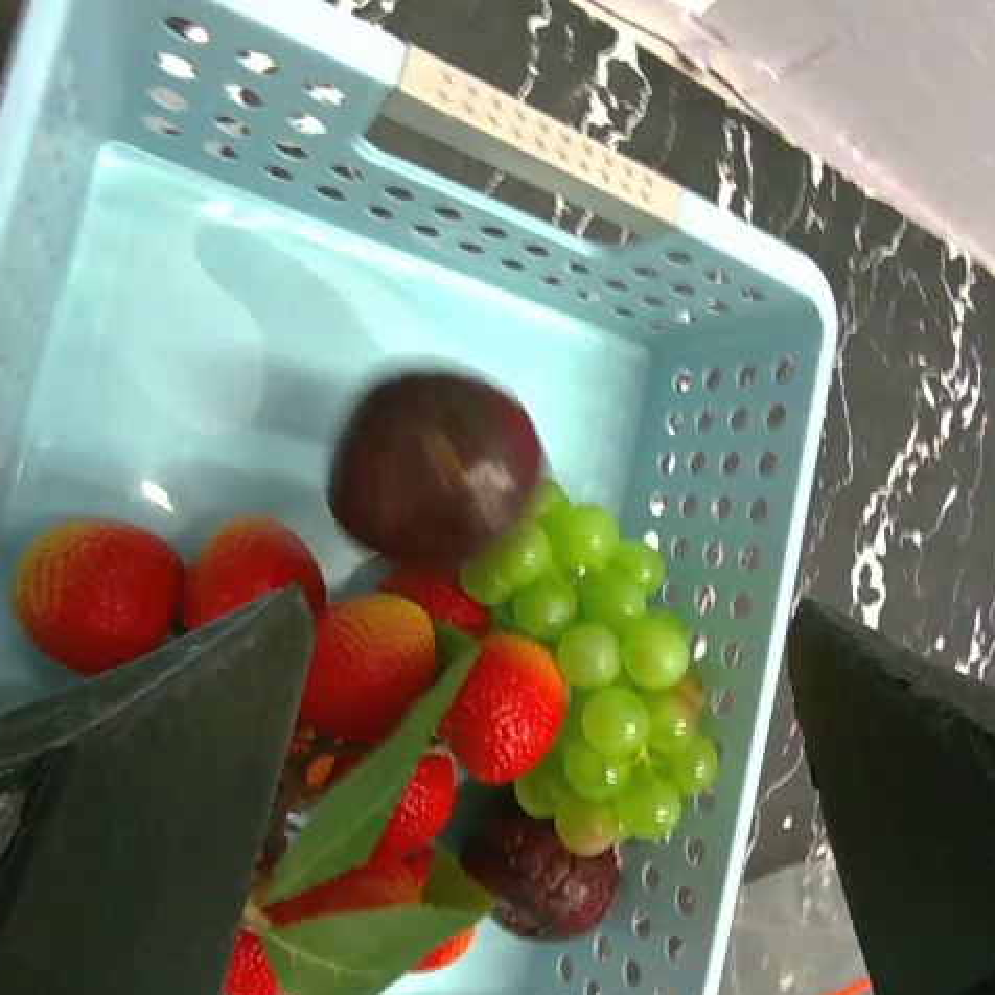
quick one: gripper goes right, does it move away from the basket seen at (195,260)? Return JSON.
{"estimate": true}
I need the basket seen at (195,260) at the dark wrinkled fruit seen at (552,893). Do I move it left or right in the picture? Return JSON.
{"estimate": "right"}
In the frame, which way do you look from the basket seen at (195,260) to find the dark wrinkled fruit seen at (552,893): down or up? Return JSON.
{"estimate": "down"}
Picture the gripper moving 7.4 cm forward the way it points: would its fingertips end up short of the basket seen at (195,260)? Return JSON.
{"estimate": true}
